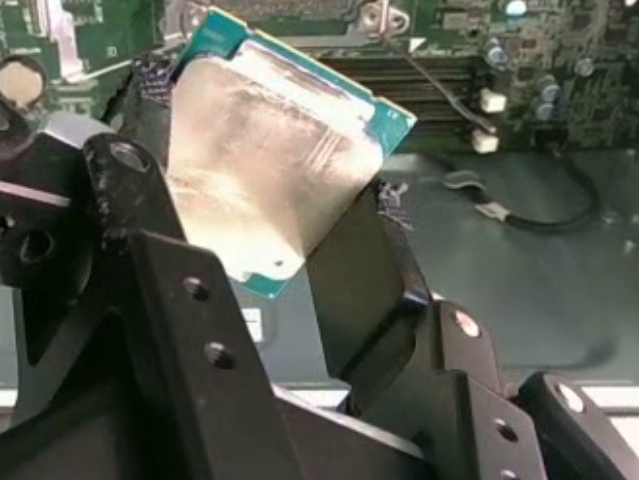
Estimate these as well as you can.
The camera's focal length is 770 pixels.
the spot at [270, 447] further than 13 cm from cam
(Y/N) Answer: N.
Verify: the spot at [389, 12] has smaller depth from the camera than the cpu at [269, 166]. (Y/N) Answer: N.
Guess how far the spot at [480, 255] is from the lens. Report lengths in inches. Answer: Looks like 12.3 in.
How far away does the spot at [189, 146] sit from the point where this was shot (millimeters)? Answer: Estimated at 141 mm.
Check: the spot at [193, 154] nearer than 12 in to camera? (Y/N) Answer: Y.
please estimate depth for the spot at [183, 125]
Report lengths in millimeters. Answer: I'd say 139 mm.
